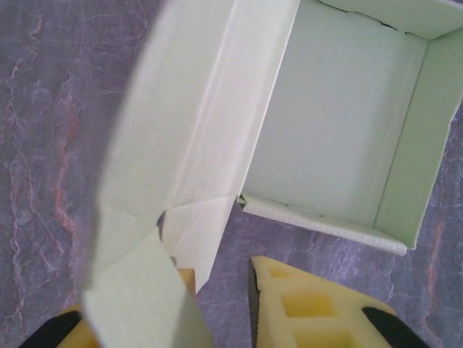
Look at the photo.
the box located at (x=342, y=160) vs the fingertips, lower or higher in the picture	Higher.
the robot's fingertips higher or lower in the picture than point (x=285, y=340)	Higher.
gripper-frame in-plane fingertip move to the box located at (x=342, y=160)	3.3 inches to the right / 1.0 inches down.
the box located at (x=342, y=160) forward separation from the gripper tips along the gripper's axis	5.0 inches.
